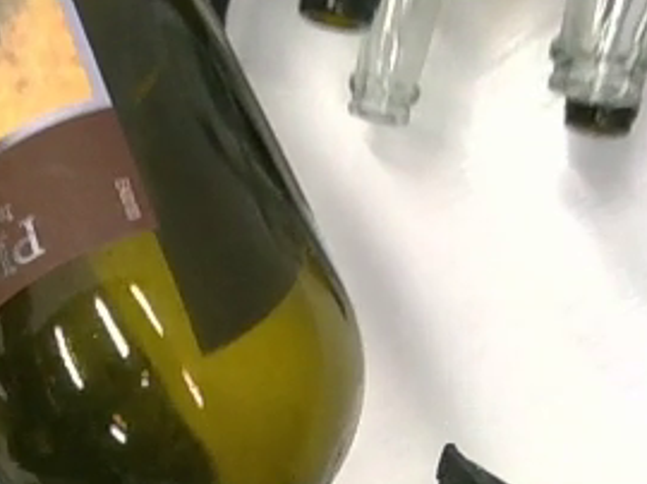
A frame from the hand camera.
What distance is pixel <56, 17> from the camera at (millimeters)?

About 167 millimeters

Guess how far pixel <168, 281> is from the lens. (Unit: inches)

About 5.7 inches

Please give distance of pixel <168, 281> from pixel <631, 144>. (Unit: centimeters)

About 34.5 centimeters

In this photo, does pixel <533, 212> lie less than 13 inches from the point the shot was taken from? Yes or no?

No

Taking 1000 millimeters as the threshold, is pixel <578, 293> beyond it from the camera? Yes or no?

No

